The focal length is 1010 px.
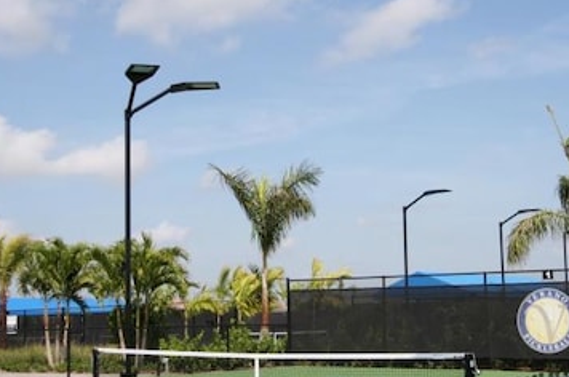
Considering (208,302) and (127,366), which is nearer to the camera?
(127,366)

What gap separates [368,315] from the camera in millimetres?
30360

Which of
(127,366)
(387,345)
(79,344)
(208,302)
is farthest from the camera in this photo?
(208,302)

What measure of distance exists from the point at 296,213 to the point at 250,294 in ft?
50.5

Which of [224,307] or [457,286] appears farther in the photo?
[224,307]

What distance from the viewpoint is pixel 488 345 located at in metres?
28.4

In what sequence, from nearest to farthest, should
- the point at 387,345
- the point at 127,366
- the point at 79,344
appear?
the point at 127,366 < the point at 387,345 < the point at 79,344

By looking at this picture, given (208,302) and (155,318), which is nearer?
(155,318)

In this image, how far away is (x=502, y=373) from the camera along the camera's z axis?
2790cm

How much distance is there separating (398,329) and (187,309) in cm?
1955

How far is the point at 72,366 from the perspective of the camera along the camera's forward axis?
106ft

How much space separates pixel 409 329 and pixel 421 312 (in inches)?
24.6

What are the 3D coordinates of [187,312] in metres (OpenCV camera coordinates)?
(-4.58, 5.87, 47.91)

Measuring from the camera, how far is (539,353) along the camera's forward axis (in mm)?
27426

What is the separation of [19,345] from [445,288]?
65.0ft

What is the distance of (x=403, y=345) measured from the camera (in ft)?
97.6

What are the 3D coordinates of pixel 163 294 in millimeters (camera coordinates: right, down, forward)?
(-4182, 3687, 35072)

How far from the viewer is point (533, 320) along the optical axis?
27.8 metres

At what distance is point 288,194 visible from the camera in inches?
1398

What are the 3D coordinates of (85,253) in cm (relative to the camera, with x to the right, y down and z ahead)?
(-749, 244, 3814)

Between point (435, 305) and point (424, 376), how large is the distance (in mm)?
4605

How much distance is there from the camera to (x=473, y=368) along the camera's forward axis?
14.0m

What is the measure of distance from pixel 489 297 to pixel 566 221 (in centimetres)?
401
